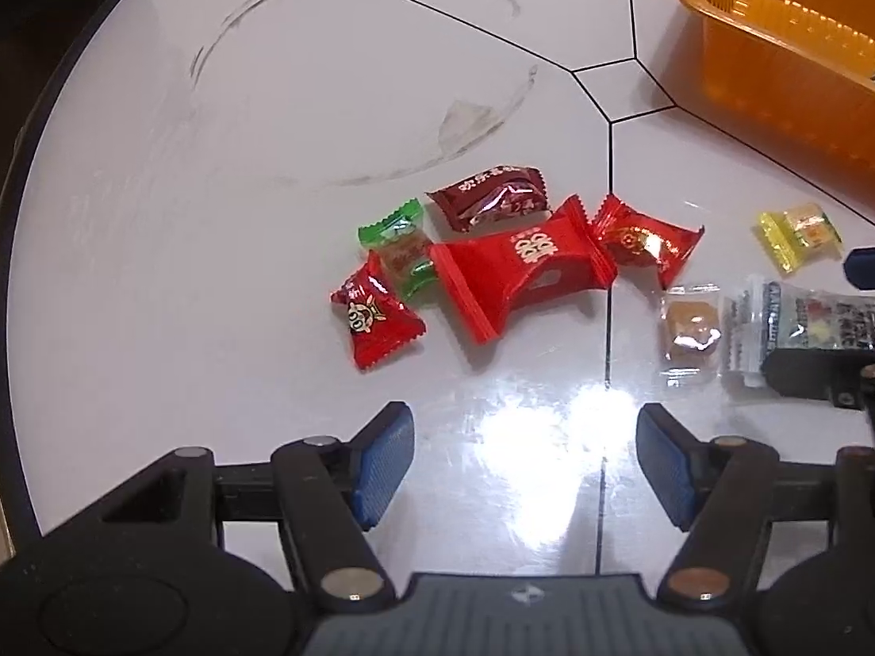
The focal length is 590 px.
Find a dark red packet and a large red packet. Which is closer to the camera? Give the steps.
Dark red packet: at (491, 197), depth ≈ 25.4 cm
Large red packet: at (519, 273), depth ≈ 22.0 cm
Depths: 22.0 < 25.4
Answer: large red packet
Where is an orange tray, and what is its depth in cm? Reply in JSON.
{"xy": [844, 118], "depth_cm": 28.2}
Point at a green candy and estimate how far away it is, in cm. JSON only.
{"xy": [400, 245], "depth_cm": 23.8}
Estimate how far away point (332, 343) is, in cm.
23.1
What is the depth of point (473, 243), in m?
0.233
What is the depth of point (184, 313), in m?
0.231
